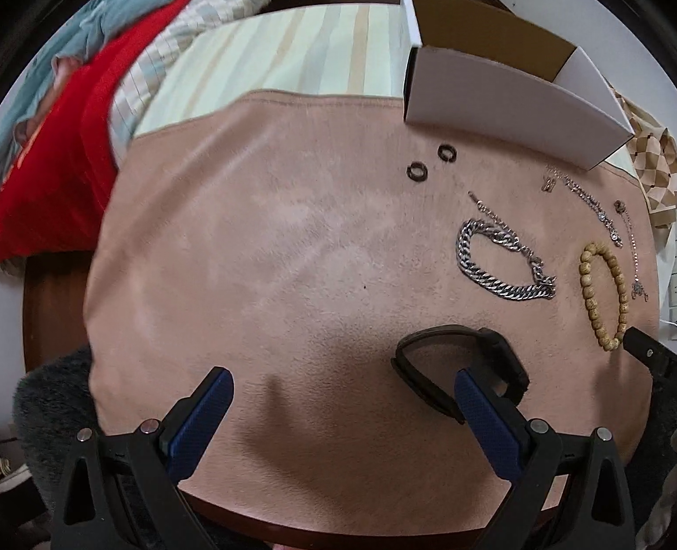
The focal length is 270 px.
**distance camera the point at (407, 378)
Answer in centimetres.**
Its depth is about 13.7 centimetres.

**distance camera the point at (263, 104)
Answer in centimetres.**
Its depth is about 17.7 centimetres.

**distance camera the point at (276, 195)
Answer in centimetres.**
Its depth is about 16.9 centimetres.

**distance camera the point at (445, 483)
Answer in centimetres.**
Its depth is about 12.8 centimetres.

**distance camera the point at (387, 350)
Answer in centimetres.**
Its depth is about 14.7 centimetres.

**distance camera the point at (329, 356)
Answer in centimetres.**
Its depth is about 15.0 centimetres.

